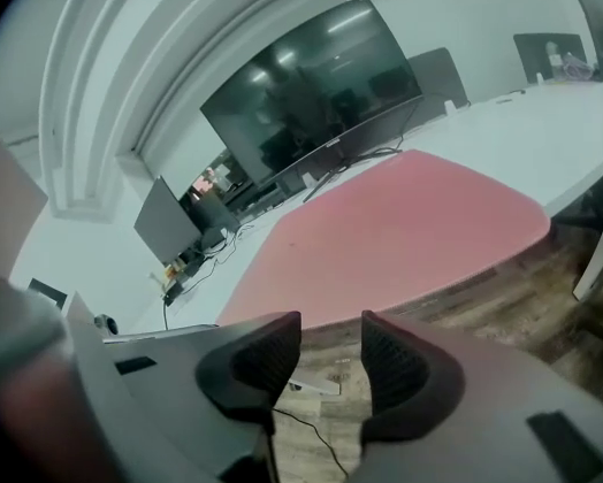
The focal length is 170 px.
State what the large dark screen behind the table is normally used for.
Displaying video or images
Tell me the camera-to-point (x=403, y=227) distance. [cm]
Close to 18.4 cm.
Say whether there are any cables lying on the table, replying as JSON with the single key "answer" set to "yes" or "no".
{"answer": "yes"}
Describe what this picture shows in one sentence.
A tilted view past a gripper's two dark fingers shows a white table with a pink covering on part of it, a large dark screen, a monitor and cables, in a room with white walls and a wood-look floor.
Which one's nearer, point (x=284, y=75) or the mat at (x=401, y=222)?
It's the mat at (x=401, y=222).
